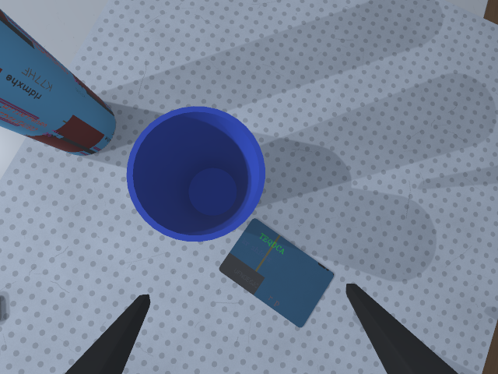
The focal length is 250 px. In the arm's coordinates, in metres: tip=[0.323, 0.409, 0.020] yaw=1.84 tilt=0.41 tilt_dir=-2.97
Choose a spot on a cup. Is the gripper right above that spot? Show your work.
Cup: at (195, 174)
Spot straight below the gripper: (242, 260)
Error right in the image: about -0.037 m
Error up in the image: about 0.074 m
Image right, in the arm's axes = (cos(yaw), sin(yaw)) = (cos(1.84), sin(1.84)) = (-0.266, 0.964)
Image up, in the arm's axes = (-sin(yaw), cos(yaw)) = (-0.964, -0.266)
Move = error right * image right + error up * image up = -0.037 * (-0.266, 0.964) + 0.074 * (-0.964, -0.266) = (-0.061, -0.055) m
Target = tip + move = (0.323, 0.409) + (-0.061, -0.055) = (0.262, 0.354) m
Distance to move = sqrt((-0.061)^2 + (-0.055)^2) = 0.082 m
Lined up (within 0.02 m)? 0.082 >= 0.02, so no
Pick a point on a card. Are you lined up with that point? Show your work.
Card: at (276, 272)
Spot straight below the gripper: (242, 260)
Error right in the image: about 0.029 m
Error up in the image: about -0.011 m
Image right, in the arm's axes = (cos(yaw), sin(yaw)) = (cos(1.84), sin(1.84)) = (-0.266, 0.964)
Image up, in the arm's axes = (-sin(yaw), cos(yaw)) = (-0.964, -0.266)
Move = error right * image right + error up * image up = 0.029 * (-0.266, 0.964) + (-0.011) * (-0.964, -0.266) = (0.003, 0.031) m
Target = tip + move = (0.323, 0.409) + (0.003, 0.031) = (0.326, 0.440) m
Distance to move = sqrt(0.003^2 + 0.031^2) = 0.031 m
Lined up (within 0.02 m)? 0.031 >= 0.02, so no
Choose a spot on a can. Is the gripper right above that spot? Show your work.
Can: at (48, 97)
Spot straight below the gripper: (242, 260)
Error right in the image: about -0.108 m
Error up in the image: about 0.109 m
Image right, in the arm's axes = (cos(yaw), sin(yaw)) = (cos(1.84), sin(1.84)) = (-0.266, 0.964)
Image up, in the arm's axes = (-sin(yaw), cos(yaw)) = (-0.964, -0.266)
Move = error right * image right + error up * image up = -0.108 * (-0.266, 0.964) + 0.109 * (-0.964, -0.266) = (-0.076, -0.133) m
Target = tip + move = (0.323, 0.409) + (-0.076, -0.133) = (0.247, 0.276) m
Distance to move = sqrt((-0.076)^2 + (-0.133)^2) = 0.153 m
Lined up (within 0.02 m)? 0.153 >= 0.02, so no
